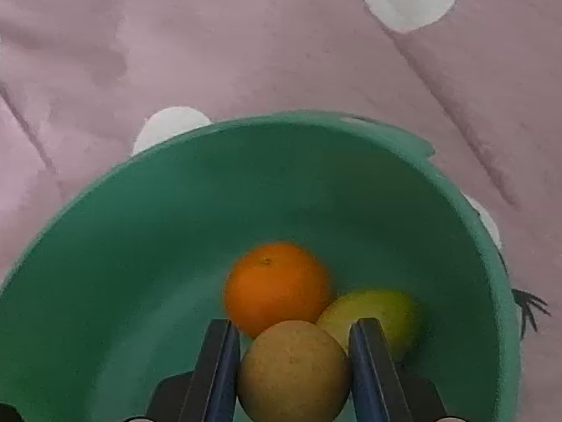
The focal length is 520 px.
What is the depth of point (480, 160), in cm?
27.1
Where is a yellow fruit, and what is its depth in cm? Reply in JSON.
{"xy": [296, 369], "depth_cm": 10.4}
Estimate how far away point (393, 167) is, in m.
0.176
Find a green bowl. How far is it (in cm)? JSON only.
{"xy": [110, 301], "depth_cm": 23.5}
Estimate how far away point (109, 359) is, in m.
0.233
